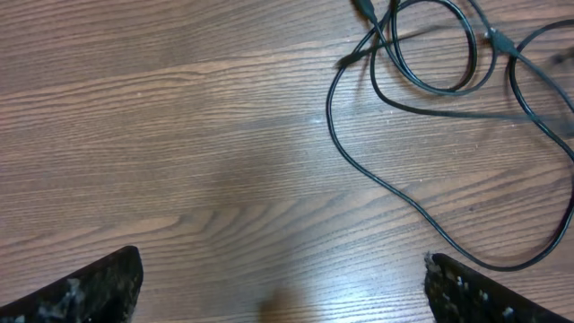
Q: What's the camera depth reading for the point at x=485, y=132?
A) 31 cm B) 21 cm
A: A) 31 cm
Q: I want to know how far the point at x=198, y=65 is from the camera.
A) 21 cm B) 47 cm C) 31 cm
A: C) 31 cm
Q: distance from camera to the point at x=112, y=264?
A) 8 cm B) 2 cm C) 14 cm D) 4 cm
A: A) 8 cm
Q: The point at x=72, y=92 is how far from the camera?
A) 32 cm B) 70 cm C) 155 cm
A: A) 32 cm
